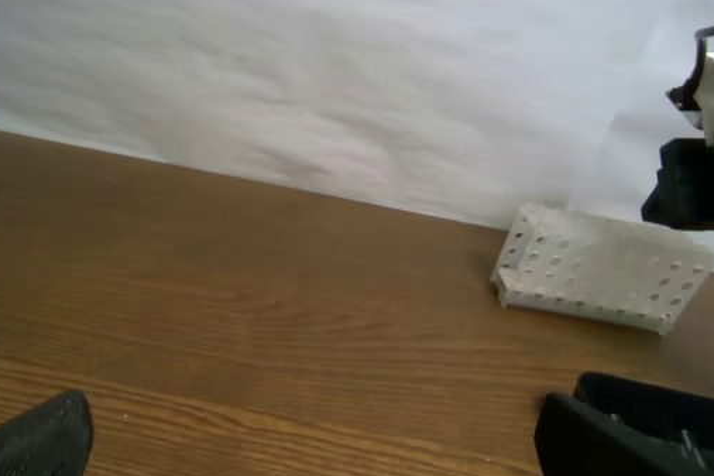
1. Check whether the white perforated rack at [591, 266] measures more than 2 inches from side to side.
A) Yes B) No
A
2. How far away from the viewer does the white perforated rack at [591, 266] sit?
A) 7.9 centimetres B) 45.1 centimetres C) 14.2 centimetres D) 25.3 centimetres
B
